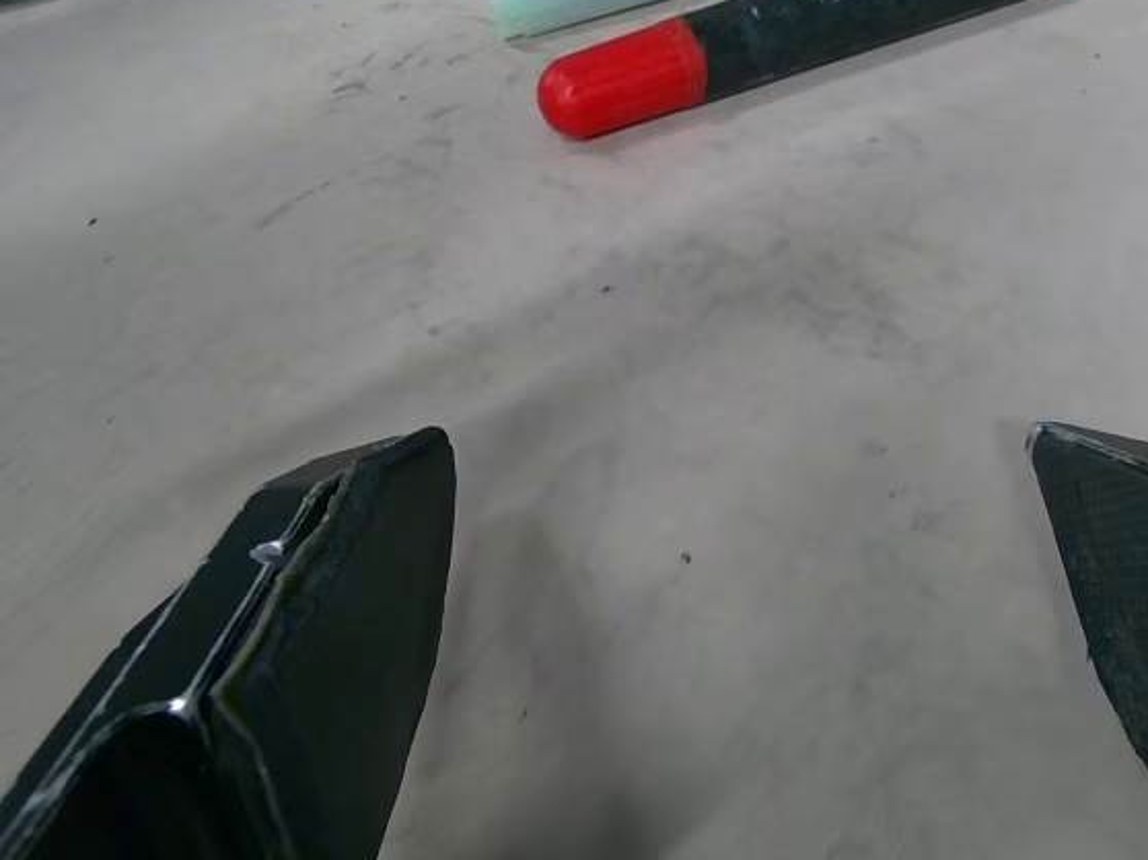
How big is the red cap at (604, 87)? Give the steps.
Actual size ≈ 3.3 cm
Edge pixels: (541, 109), (703, 55)
Size in pixels = sqrt((703 - 541)^2 + (109 - 55)^2) = 171 px
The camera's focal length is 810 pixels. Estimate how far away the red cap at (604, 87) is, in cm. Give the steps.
Distance from the camera = focal length * actual size / size in pixels = 810 * 3.3 / 171 = 15.6 cm
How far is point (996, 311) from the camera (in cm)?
12.3
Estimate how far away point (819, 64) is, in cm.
16.8
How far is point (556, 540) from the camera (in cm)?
10.6
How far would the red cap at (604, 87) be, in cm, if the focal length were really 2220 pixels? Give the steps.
Distance from the camera = focal length * actual size / size in pixels = 2220 * 3.3 / 171 = 42.8 cm
